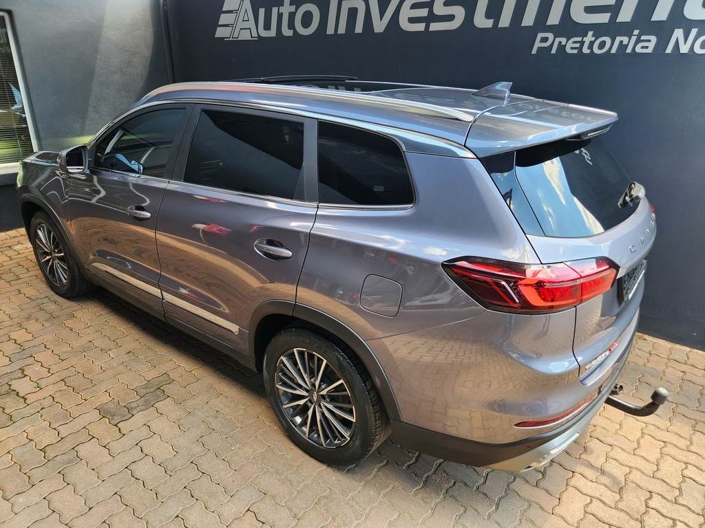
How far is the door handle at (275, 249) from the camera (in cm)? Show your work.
Opposite edges: (254, 242), (292, 256)
Actual size: about 17.3 cm
Apparent size = sqrt((292 - 254)^2 + (256 - 242)^2) = 40 px
Focal length: about 470 px
Distance from the camera = focal length * actual size / apparent size = 470 * 17.3 / 40 = 203.3 cm
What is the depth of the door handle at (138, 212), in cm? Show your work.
Opposite edges: (127, 208), (150, 218)
Actual size: about 13.9 cm
Apparent size = sqrt((150 - 127)^2 + (218 - 208)^2) = 25 px
Distance from the camera = focal length * actual size / apparent size = 470 * 13.9 / 25 = 261.3 cm
